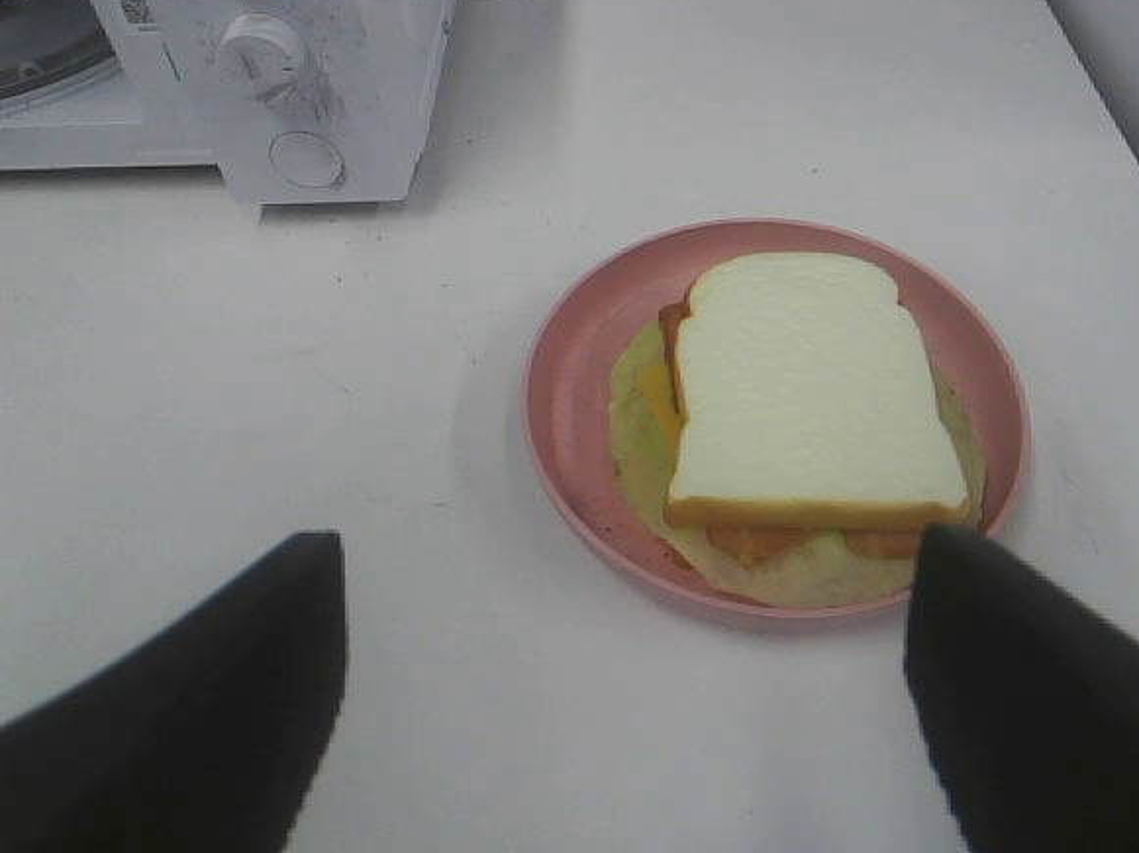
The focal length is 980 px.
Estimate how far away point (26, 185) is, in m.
0.569
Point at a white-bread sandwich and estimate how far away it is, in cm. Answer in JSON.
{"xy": [812, 430], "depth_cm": 37.6}
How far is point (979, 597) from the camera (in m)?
0.101
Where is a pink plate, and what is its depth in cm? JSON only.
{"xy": [591, 328], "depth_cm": 46.5}
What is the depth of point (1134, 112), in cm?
60.3
